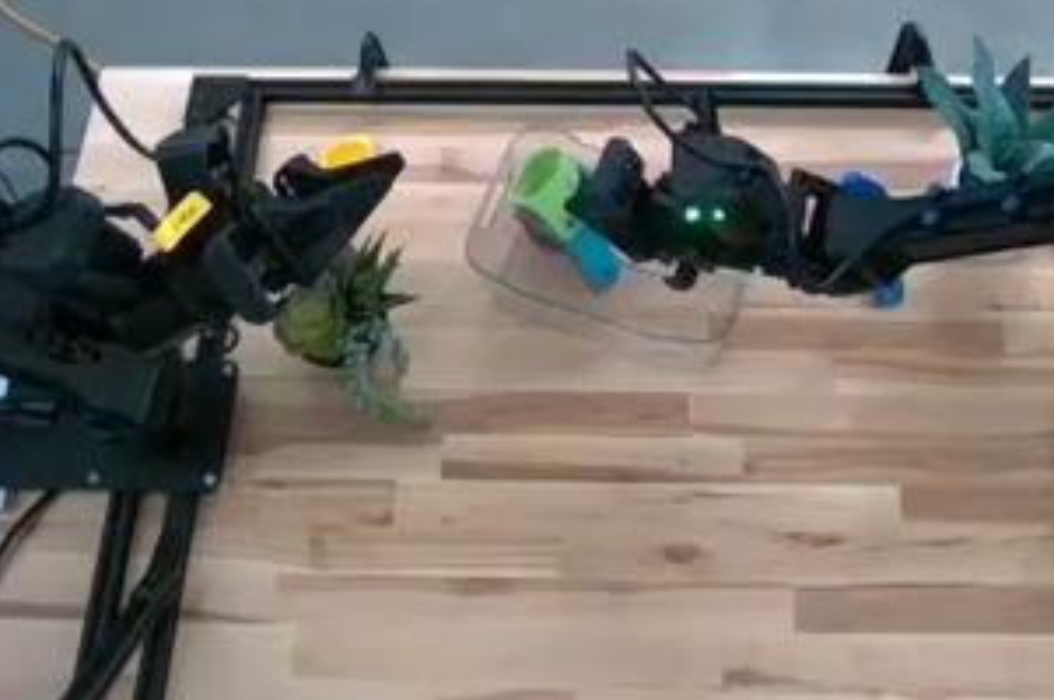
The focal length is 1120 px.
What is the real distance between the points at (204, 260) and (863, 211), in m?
0.457
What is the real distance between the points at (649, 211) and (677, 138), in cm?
6.4
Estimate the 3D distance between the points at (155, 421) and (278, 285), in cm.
30.9
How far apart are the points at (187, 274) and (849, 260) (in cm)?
45.0
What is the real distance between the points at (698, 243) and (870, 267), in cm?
14.0
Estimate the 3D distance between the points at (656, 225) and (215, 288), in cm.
38.1
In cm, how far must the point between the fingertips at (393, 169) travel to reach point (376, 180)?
2.7
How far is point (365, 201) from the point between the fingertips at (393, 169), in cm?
3.4
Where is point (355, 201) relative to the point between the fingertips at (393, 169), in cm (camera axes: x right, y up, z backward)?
-1.7, -2.1, 2.6
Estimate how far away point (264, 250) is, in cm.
64.9
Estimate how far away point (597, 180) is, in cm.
85.7
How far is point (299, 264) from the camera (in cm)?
65.8
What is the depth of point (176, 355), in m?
0.747
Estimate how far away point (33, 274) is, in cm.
63.2
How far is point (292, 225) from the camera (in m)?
0.666
